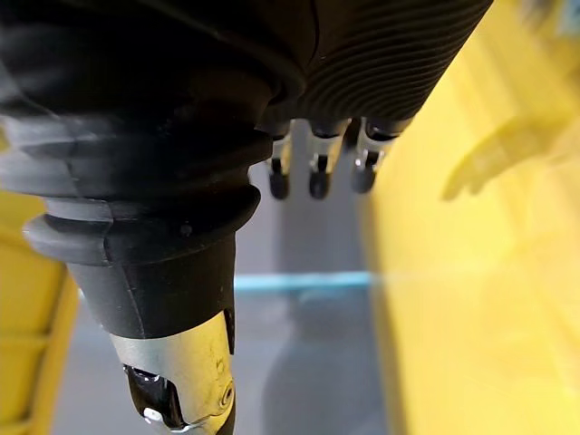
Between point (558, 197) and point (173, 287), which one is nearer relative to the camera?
point (173, 287)

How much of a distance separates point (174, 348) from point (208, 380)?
0.054 feet

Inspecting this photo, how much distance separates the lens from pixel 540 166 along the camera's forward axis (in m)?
0.145

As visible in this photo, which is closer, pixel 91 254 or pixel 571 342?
pixel 91 254

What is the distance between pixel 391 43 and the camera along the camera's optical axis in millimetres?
66

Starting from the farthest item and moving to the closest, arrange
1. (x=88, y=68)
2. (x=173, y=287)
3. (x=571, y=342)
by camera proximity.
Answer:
(x=571, y=342)
(x=173, y=287)
(x=88, y=68)

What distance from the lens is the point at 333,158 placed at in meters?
0.156

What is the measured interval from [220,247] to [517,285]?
6.55 inches

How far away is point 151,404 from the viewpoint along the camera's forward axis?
6.9cm

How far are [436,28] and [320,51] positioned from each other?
0.089ft

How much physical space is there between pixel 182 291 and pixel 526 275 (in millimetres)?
170

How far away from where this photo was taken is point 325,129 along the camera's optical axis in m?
0.128

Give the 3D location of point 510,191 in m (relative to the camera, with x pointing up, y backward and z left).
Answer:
(0.020, -0.150, -0.126)

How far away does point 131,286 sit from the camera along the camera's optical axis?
58 mm

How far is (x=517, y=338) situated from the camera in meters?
0.147

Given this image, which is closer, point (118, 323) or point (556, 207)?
point (118, 323)

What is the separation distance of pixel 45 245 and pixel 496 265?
20.5 centimetres

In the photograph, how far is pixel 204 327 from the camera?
0.227 feet

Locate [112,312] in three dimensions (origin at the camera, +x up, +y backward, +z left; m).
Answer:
(-0.018, -0.060, 0.037)

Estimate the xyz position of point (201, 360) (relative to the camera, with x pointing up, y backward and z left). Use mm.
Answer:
(-34, -71, 21)

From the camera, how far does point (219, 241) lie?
6.3 cm

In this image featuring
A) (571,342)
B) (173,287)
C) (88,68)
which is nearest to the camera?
(88,68)

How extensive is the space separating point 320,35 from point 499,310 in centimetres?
18.0
